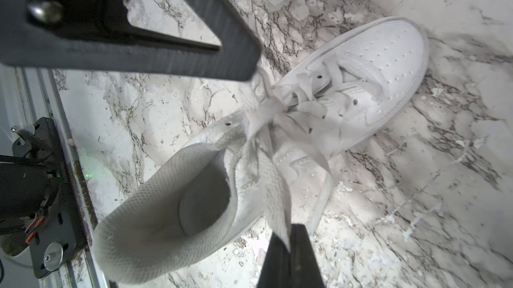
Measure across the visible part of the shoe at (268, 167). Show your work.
True span ~ 25.1 cm
Endpoints: (154, 278), (416, 25)
Apparent span = sqrt((416 - 154)**2 + (278 - 25)**2) = 364 px
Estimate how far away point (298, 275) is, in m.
0.065
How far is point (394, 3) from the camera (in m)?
0.228
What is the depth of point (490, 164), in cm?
17.7
